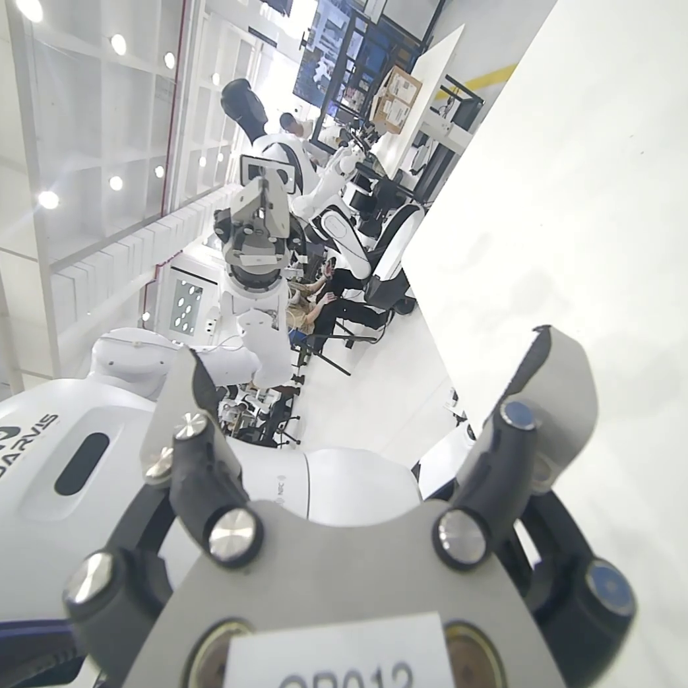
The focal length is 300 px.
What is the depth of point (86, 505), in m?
0.293
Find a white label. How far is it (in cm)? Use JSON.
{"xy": [398, 656], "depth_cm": 4.4}
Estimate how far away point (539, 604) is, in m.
0.066
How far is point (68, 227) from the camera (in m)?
3.441
